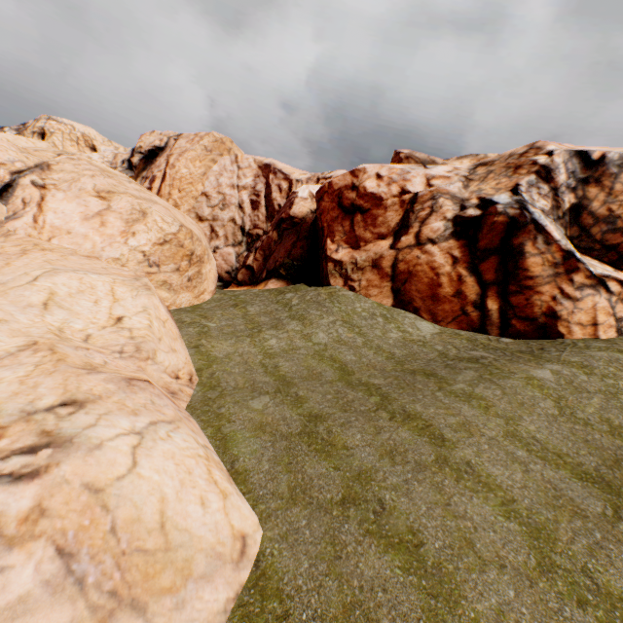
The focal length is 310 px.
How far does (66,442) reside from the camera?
238 inches

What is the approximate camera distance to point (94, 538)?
517cm

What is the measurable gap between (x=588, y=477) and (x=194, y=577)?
10580 mm

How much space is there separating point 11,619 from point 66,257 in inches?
614

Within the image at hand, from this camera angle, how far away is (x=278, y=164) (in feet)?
174

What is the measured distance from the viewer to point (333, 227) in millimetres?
28531

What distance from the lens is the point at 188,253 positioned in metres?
22.9

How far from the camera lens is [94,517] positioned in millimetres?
5379

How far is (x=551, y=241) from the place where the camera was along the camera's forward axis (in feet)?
61.8

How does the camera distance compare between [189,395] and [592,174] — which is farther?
[592,174]

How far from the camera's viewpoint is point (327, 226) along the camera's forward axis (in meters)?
28.9

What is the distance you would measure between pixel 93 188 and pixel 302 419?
22.3m

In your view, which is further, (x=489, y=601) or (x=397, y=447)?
(x=397, y=447)

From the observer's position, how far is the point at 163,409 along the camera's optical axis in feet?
27.8

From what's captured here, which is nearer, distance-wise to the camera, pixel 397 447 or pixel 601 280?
pixel 397 447

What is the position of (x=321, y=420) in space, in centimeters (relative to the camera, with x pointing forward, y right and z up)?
(1131, 37, -394)

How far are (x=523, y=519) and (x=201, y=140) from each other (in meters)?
69.0

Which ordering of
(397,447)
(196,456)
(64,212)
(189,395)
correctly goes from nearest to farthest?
(196,456) → (397,447) → (189,395) → (64,212)

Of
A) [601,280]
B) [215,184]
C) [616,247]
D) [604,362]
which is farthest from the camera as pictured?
[215,184]

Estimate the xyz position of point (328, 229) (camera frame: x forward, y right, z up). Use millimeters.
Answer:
(28828, 1577, 7612)

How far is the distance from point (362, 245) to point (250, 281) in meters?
16.2

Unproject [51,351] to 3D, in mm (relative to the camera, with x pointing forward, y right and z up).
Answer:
(8555, -7151, -1109)

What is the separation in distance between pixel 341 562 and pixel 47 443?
628 centimetres
